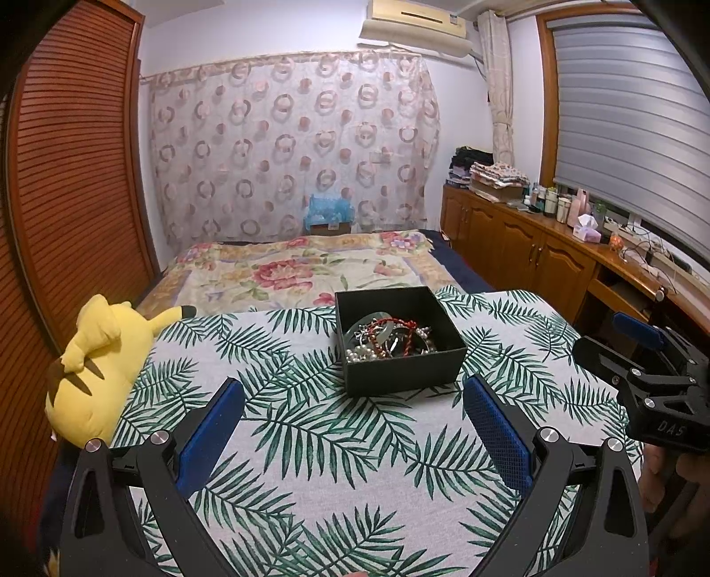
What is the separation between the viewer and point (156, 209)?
5.618 ft

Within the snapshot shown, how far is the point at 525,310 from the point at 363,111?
6.410ft

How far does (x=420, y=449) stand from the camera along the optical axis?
0.228 metres

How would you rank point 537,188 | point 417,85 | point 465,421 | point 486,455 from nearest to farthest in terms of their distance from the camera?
point 486,455 → point 465,421 → point 537,188 → point 417,85

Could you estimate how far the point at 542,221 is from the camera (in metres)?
1.254

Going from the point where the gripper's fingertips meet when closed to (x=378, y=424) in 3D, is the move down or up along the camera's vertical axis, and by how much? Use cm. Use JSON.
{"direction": "down", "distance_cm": 8.8}

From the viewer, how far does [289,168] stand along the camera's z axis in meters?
1.841

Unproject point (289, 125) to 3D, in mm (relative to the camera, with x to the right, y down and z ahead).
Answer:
(-476, -1295, 1667)

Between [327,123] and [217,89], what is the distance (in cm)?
91.9

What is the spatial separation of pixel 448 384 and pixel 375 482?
0.472 feet

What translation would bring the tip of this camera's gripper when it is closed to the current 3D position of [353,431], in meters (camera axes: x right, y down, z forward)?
(-0.001, 0.092, 0.116)

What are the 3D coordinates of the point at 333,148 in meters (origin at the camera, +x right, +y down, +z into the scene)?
(-0.164, -1.158, 1.833)

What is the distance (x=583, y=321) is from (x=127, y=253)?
7.102 ft

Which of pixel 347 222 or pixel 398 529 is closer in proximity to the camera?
pixel 398 529

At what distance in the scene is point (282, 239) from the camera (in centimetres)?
210.9

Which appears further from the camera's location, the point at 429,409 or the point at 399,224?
the point at 399,224

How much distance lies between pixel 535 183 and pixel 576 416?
75.12 inches

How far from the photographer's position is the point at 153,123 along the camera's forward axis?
4.379 feet

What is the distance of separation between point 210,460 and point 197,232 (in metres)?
2.295

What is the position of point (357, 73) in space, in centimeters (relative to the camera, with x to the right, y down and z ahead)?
(2.3, -171.7, 152.1)

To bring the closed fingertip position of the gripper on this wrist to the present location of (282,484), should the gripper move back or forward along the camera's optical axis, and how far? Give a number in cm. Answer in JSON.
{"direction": "forward", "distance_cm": 6.5}

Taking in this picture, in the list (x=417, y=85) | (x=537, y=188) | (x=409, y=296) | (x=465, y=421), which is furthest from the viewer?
(x=417, y=85)

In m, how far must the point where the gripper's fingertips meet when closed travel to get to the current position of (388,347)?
0.182

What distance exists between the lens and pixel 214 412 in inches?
3.16

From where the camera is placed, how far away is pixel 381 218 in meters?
2.150

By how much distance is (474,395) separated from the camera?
0.325ft
